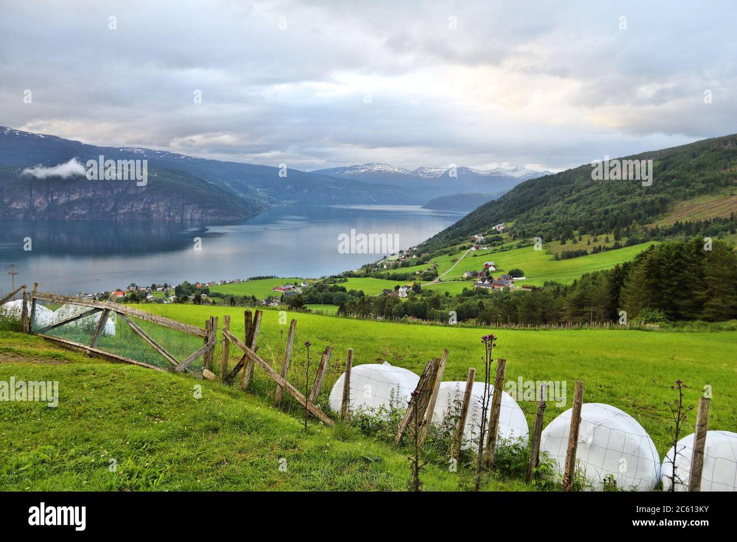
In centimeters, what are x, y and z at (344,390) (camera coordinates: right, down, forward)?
(-50, 250, 871)

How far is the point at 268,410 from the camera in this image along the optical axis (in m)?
8.28

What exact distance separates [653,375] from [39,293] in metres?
20.7

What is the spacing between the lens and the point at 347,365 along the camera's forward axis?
8633 mm

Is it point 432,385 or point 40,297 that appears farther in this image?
point 40,297

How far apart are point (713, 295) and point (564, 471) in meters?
44.8

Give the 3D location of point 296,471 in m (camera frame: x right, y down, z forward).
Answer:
(-1.02, 2.86, 5.96)

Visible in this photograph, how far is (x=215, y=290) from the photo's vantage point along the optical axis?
78625 millimetres

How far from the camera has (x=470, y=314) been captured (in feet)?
228

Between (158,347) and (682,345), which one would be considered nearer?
(158,347)

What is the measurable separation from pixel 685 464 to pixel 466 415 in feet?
10.8

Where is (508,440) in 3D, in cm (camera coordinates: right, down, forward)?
(249, 302, 742)

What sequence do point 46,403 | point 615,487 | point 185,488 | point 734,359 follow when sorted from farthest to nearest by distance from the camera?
1. point 734,359
2. point 46,403
3. point 615,487
4. point 185,488

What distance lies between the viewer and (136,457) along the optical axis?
19.6ft

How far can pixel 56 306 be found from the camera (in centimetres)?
1328

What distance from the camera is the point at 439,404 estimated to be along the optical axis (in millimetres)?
8484

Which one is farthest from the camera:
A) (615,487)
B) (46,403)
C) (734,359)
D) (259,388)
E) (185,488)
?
(734,359)

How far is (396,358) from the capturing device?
15578mm

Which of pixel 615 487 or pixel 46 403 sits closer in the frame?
pixel 615 487

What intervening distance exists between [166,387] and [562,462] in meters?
7.66

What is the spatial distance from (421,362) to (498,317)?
52519mm

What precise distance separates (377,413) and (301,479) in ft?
10.1
